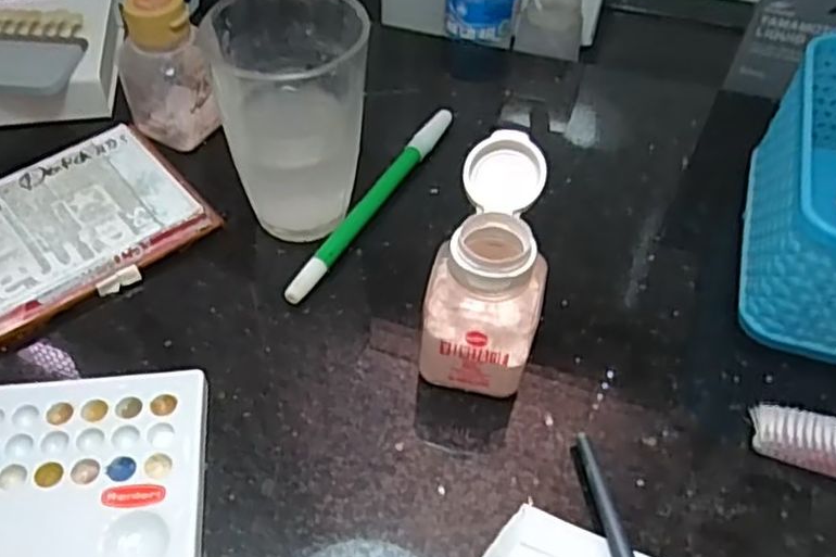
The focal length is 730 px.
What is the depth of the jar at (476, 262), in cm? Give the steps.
Opposite edges: (518, 130), (466, 391)
Actual size across the view ≈ 10.2 cm
Size in the image = √((518 − 466)² + (391 − 130)²) = 266 px
Distance from the camera = focal length × actual size / size in the image = 730 × 10.2 / 266 = 28.0 cm
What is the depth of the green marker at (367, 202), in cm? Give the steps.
Opposite edges: (451, 111), (286, 302)
Actual size across the view ≈ 12.2 cm
Size in the image = √((451 − 286)² + (302 − 111)²) = 252 px
Distance from the camera = focal length × actual size / size in the image = 730 × 12.2 / 252 = 35.3 cm
